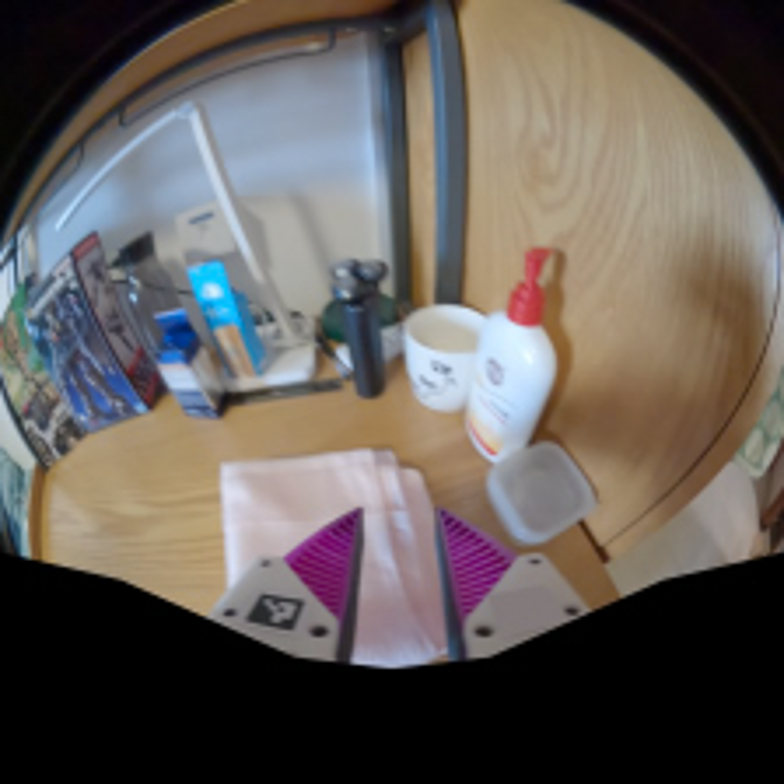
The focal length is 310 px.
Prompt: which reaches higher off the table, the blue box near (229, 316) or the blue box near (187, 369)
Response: The blue box near (229, 316)

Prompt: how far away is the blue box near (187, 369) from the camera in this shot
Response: 29.7 cm

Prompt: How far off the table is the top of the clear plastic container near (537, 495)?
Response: 4.5 cm

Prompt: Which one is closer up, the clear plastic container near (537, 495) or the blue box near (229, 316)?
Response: The clear plastic container

